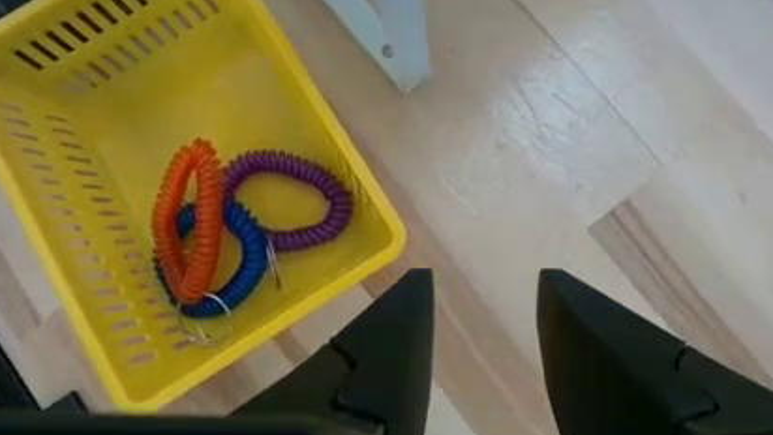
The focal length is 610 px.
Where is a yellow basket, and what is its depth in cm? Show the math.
Pixel: (51, 17)
Opposite edges: (34, 242), (305, 71)
Size in pixels = √((305 − 34)² + (242 − 71)²) = 320 px
True size ≈ 11.3 cm
Distance = focal length × true size ÷ size in pixels = 610 × 11.3 ÷ 320 = 21.5 cm
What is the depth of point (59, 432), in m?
0.035
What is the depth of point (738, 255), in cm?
25.7
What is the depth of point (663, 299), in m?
0.256
